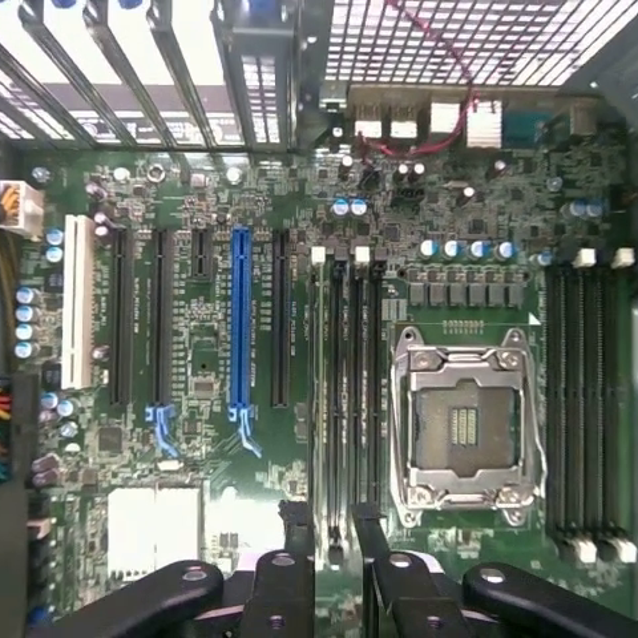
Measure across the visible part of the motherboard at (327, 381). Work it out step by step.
True span ≈ 30.4 cm
Opposite edges: (43, 394), (629, 369)
Span in the image = √((629 − 43)² + (394 − 369)²) = 587 px
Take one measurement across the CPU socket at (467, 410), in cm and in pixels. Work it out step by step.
True span ≈ 8.4 cm
Opposite edges: (467, 346), (467, 509)
Span in the image = 509 − 346 = 163 px
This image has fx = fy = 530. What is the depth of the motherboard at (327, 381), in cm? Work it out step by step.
Distance from the camera = focal length × true span / span in the image = 530 × 30.4 / 587 = 27.4 cm
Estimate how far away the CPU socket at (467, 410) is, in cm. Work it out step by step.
Distance from the camera = focal length × true span / span in the image = 530 × 8.4 / 163 = 27.3 cm
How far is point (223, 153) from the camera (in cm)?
27.6
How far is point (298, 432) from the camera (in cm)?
27.1
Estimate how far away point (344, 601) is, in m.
0.268
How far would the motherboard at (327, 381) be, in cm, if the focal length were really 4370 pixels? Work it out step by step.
Distance from the camera = focal length × true span / span in the image = 4370 × 30.4 / 587 = 226.3 cm
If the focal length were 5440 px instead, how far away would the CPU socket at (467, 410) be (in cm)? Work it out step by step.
Distance from the camera = focal length × true span / span in the image = 5440 × 8.4 / 163 = 280.3 cm
